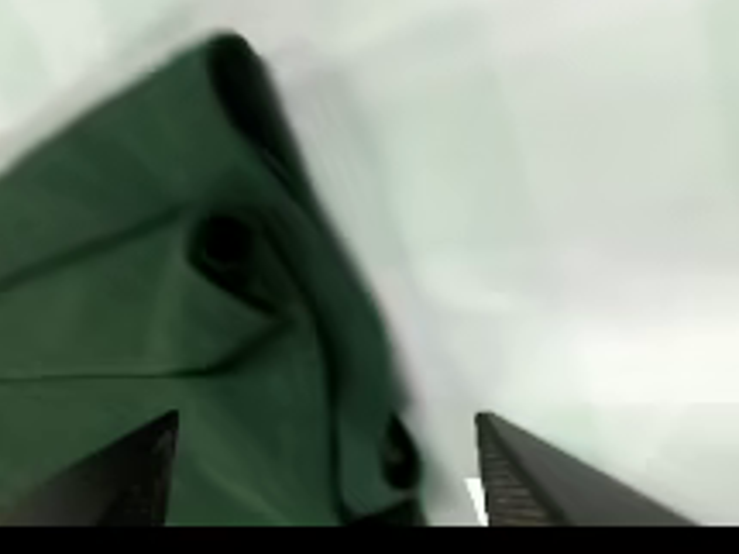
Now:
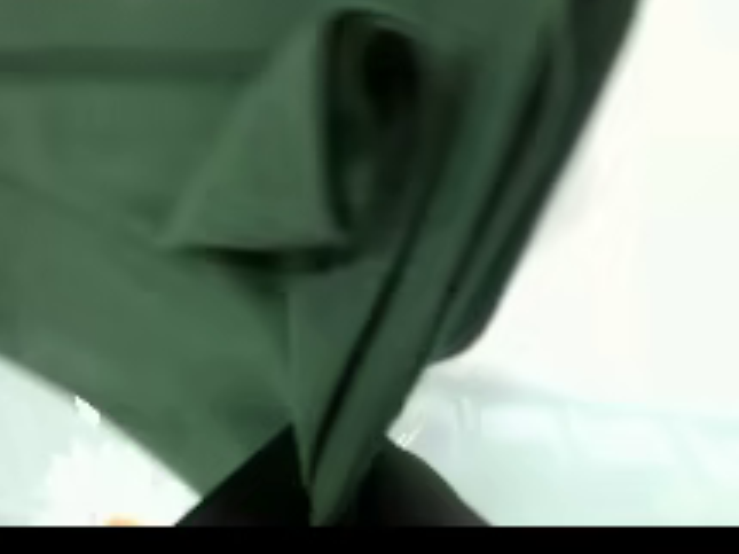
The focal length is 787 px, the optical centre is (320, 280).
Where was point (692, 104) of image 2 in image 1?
[513, 366]
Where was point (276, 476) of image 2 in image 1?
on the gripper
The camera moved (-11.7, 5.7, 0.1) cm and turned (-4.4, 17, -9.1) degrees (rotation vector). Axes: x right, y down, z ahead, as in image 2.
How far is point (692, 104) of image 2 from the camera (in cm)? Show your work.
Same point in image 1: (513, 366)
Lens distortion: small
With the camera's turn undone = (513, 366) rotated by (4.4, -17, 9.1) degrees = (265, 314)
Shift in x = 265 - 692 = -427 px
Pixels from centre = 265 - 320 = -55 px
Depth = (focal length * move right - pixels from centre * move ahead) / shift = (787 * (-11.7) - (-55) * 0.1) / (-427) = (-9207.9 - (-5.5)) / (-427) = -9202.4 / (-427) = 21.6 cm
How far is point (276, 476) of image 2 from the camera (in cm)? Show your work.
Same point in image 1: it moves with the camera, so can't triangulate
Depth ≈ 15.1 cm
